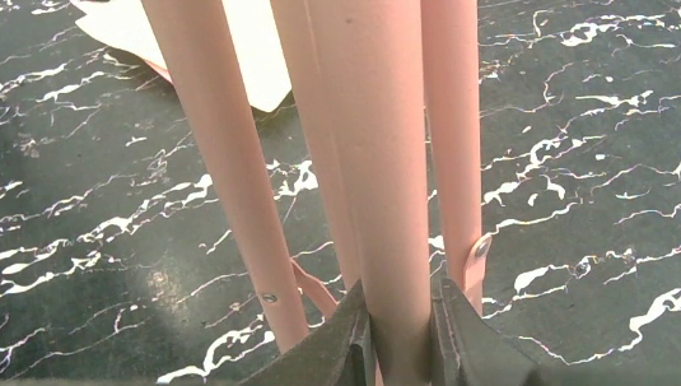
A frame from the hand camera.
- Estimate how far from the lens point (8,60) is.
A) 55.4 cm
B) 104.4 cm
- A) 55.4 cm
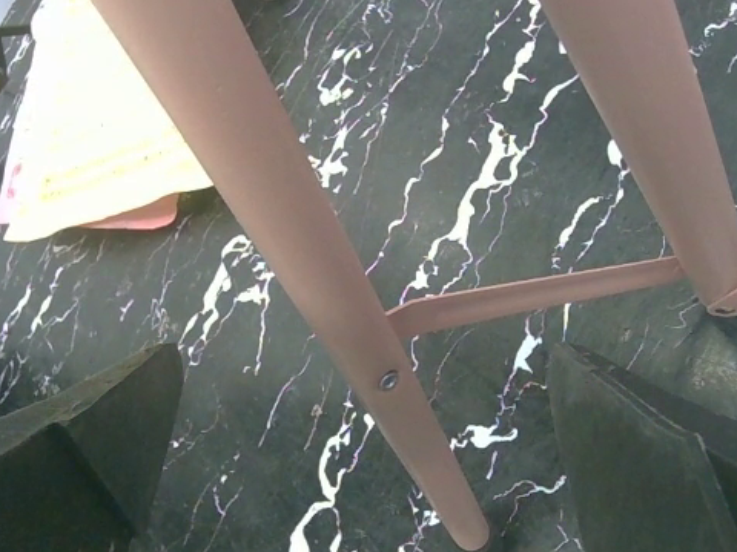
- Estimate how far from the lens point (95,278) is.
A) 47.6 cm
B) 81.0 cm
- A) 47.6 cm
